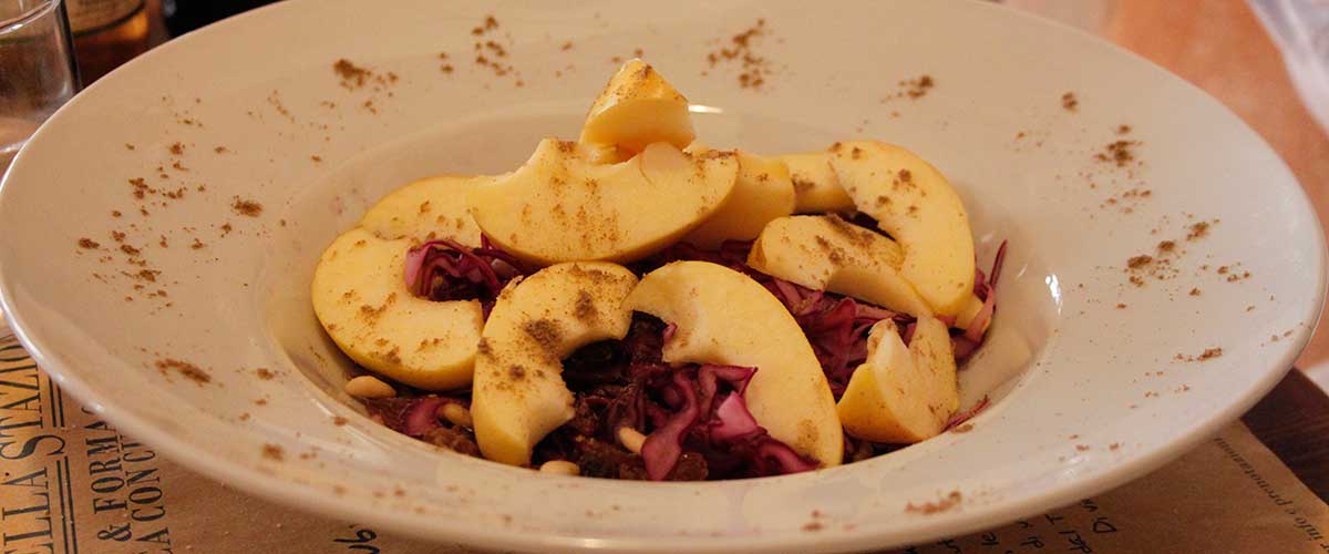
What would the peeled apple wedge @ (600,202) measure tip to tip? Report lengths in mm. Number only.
59
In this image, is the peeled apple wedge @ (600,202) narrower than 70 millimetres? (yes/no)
yes
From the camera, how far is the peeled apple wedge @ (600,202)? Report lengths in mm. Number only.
449
